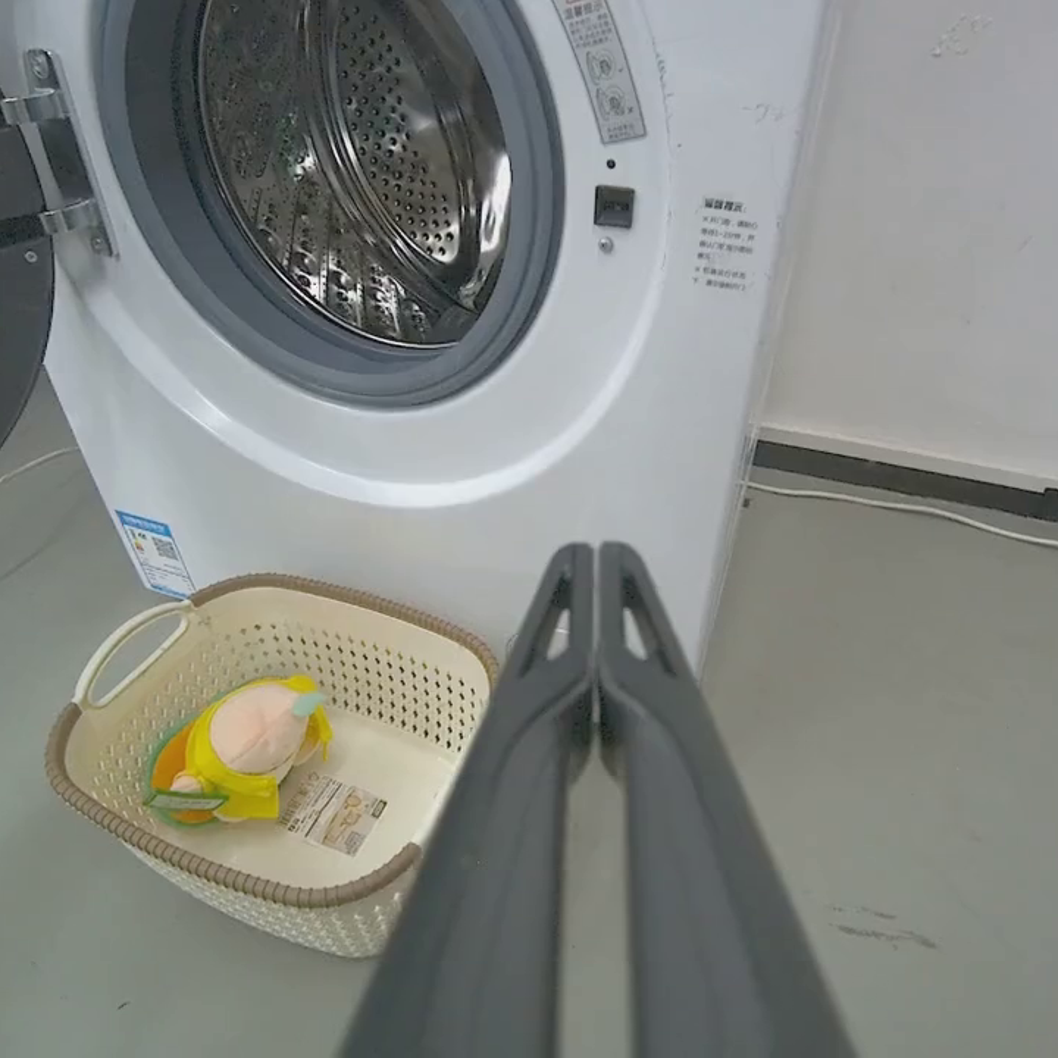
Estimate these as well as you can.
Can the hand, opened 20 cm, get around the yellow plush toy near <259, 732>?
=> Yes.
Figure out the length of the yellow plush toy near <259, 732>. [cm]
=> 14.9 cm.
In this picture, how far from the camera is the basket near <401, 670>? [cm]
=> 63.6 cm.
The white washing machine near <291, 240> — depth? [cm]
=> 57.8 cm.
Camera-to-yellow plush toy near <259, 732> range? [cm]
=> 52.5 cm.
